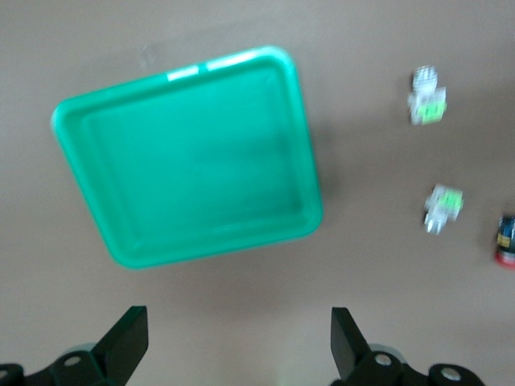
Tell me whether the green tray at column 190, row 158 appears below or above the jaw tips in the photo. above
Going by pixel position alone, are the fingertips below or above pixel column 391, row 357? above
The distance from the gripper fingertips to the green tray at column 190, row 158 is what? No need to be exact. 32 centimeters
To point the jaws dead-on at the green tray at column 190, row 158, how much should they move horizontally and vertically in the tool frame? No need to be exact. 9 centimeters left, 9 centimeters up
